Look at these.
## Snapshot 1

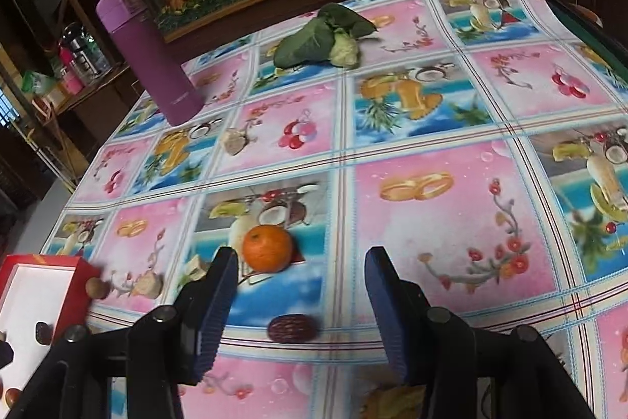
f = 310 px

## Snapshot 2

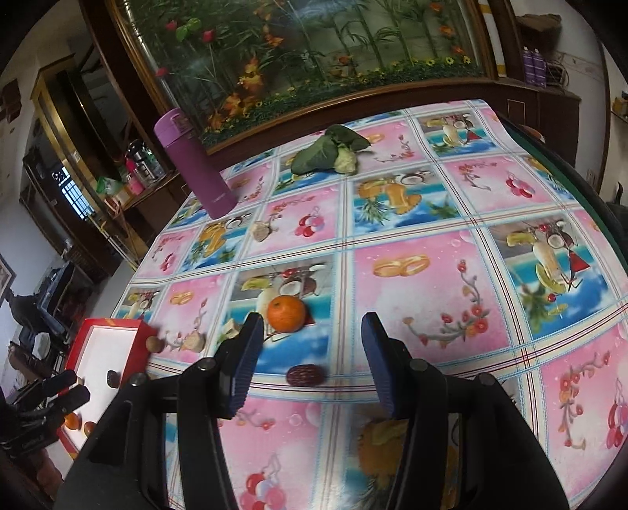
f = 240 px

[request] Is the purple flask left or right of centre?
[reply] Left
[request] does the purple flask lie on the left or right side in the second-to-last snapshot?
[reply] Left
